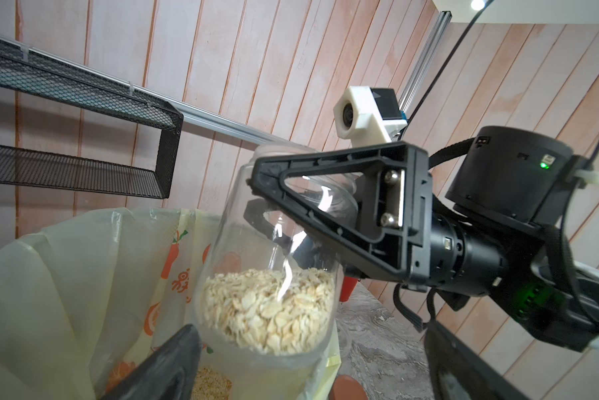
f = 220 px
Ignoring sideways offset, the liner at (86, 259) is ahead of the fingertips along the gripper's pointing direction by 107 mm.
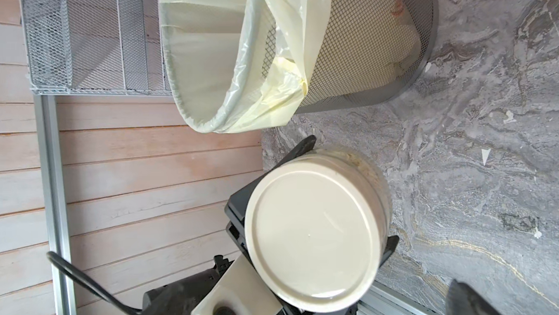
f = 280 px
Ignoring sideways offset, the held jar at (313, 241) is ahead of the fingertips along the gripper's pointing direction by 49 mm.
